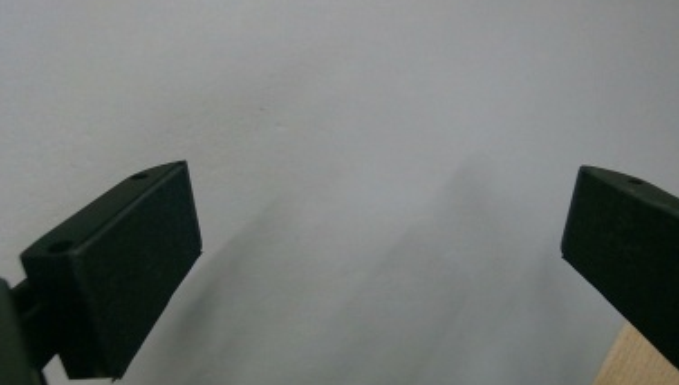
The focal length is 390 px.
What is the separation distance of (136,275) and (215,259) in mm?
48

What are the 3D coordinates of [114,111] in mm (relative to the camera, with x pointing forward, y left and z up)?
(136, 77, 28)

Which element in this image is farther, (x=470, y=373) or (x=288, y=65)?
(x=288, y=65)

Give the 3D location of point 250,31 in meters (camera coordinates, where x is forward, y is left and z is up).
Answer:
(0.153, 0.035, 0.063)

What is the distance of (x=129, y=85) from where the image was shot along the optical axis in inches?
5.53

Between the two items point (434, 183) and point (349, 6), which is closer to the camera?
point (434, 183)

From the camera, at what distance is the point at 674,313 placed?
64mm

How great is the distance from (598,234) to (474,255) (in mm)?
47

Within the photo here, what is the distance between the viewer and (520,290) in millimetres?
121

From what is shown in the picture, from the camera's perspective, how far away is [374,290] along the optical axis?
0.119 meters

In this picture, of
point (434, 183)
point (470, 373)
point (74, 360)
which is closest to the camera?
point (74, 360)

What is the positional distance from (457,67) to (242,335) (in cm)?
12.3

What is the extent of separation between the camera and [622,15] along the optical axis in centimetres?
16.9

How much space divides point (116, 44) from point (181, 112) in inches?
1.58

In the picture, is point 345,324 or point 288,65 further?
point 288,65

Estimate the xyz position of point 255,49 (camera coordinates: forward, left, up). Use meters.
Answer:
(0.150, 0.032, 0.054)

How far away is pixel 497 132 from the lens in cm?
14.2

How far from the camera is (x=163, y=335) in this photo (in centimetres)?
11.1

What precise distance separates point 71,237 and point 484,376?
10.7 centimetres

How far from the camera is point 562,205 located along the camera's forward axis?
0.436ft

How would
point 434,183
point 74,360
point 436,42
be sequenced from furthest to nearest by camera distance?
1. point 436,42
2. point 434,183
3. point 74,360

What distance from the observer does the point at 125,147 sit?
0.131 meters
